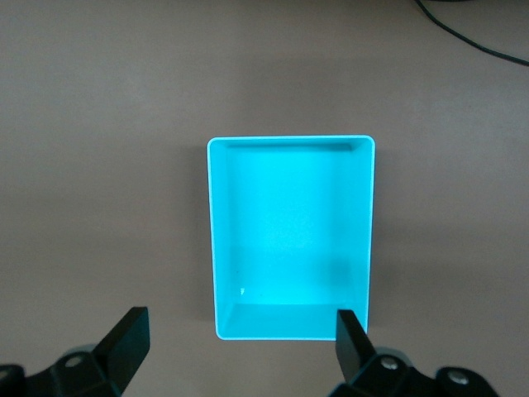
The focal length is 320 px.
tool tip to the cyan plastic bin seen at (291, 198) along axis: 41 centimeters.
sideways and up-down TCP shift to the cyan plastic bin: Right: 6 centimeters, then up: 2 centimeters.
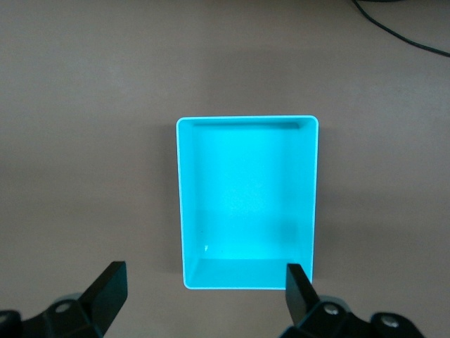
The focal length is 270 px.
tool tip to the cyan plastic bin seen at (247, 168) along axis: 41 centimeters.
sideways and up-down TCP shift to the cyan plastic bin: Right: 6 centimeters, then up: 2 centimeters.
